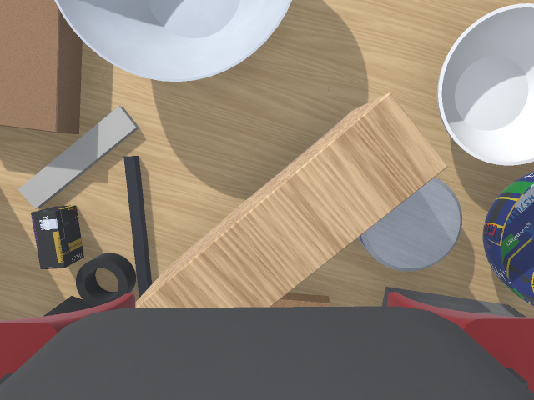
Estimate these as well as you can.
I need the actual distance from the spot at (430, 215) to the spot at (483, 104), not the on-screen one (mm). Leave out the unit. 111
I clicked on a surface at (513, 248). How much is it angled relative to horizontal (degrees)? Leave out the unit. 0
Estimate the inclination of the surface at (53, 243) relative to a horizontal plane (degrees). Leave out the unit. 0
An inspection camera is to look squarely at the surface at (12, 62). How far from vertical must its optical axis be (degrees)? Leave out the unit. 0
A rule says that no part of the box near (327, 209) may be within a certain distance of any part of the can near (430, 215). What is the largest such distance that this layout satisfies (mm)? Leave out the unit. 5
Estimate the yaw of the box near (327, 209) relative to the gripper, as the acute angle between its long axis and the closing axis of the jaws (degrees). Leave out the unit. 41
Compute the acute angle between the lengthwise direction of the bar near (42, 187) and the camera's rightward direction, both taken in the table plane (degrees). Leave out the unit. 37
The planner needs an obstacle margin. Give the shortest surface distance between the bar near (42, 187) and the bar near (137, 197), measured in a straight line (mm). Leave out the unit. 14
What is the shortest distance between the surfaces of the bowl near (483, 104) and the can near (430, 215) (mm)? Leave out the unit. 28
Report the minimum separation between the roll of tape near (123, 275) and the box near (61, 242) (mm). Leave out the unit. 8
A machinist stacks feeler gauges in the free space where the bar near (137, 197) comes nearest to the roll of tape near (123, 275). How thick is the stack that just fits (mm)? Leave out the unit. 6
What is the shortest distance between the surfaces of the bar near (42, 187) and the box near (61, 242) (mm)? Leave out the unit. 7
